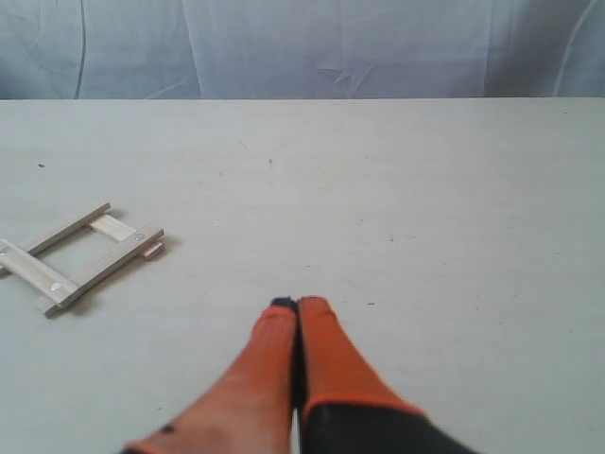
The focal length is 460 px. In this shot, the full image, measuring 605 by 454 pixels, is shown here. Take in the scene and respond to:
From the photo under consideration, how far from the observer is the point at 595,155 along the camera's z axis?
0.515 meters

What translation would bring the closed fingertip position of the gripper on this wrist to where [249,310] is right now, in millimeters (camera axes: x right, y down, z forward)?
(-39, 46, 230)

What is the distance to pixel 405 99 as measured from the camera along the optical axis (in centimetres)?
65.6

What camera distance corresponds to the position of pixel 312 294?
1.186 ft

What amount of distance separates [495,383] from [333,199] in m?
0.226

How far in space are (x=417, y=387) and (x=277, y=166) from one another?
292 mm

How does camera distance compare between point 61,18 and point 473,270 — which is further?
point 61,18

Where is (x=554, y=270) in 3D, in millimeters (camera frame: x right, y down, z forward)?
(202, 51, 374)

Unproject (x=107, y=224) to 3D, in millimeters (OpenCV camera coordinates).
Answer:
(-178, 16, 431)

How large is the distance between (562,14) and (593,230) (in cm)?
42.3

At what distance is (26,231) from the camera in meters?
0.438

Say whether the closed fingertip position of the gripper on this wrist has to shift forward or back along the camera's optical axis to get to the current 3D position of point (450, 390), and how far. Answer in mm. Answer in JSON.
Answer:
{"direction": "forward", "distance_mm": 173}

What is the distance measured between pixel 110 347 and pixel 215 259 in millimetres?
107

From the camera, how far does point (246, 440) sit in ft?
0.199

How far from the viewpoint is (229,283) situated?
37.5cm

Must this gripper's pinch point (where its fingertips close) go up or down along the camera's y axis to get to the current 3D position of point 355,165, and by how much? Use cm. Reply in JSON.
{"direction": "up", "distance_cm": 7.9}

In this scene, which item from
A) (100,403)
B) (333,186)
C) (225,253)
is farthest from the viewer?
(333,186)

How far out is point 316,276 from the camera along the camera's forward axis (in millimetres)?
378

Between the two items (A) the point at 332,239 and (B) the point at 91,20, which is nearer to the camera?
(A) the point at 332,239

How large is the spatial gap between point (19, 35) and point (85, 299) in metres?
0.621

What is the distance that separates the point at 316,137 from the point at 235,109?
0.144m

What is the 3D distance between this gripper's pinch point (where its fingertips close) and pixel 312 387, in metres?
0.040

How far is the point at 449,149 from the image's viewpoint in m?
0.538

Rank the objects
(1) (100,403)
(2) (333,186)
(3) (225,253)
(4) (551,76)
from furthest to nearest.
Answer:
(4) (551,76), (2) (333,186), (3) (225,253), (1) (100,403)

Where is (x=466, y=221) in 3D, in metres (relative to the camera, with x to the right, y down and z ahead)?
(0.151, 0.013, 0.429)

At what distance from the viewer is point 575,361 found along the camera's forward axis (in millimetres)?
307
